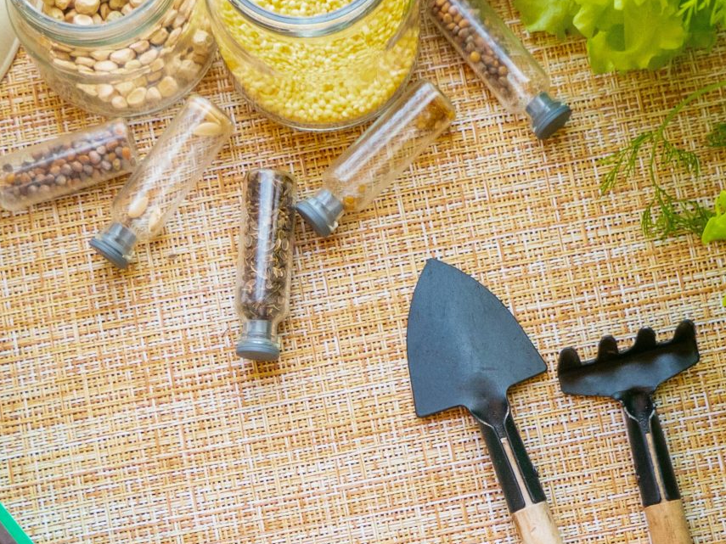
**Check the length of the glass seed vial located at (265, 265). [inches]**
2.1 in.

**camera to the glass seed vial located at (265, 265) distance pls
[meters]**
0.435 m.

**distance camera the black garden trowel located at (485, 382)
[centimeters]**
43.4 cm.

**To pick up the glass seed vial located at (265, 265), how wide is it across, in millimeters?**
14 mm.

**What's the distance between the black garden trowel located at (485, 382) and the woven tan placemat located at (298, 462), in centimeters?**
5.8 cm.

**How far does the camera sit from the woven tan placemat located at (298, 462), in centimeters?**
44.1 cm.

